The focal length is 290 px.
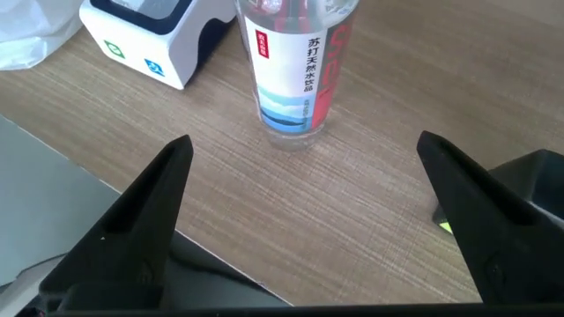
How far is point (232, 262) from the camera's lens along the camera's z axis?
0.232 meters

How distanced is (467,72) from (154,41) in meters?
0.295

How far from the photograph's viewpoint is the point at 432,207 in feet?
0.804

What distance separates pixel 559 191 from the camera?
0.480 ft

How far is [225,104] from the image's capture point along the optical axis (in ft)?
0.909

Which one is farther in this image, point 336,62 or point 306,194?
point 306,194

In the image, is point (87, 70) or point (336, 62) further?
point (87, 70)

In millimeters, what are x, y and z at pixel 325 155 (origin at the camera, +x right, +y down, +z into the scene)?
(40, -2, 261)

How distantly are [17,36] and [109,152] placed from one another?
0.142 m

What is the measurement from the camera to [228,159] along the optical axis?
10.22 inches

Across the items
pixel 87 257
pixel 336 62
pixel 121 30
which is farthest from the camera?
pixel 121 30

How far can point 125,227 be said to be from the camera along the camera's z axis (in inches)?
3.17

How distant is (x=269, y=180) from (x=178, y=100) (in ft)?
0.390

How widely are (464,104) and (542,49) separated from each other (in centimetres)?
11.5

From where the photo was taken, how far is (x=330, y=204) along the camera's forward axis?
0.247 metres

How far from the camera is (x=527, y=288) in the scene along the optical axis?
68 millimetres

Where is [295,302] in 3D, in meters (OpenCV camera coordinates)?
(0.011, 0.112, 0.222)
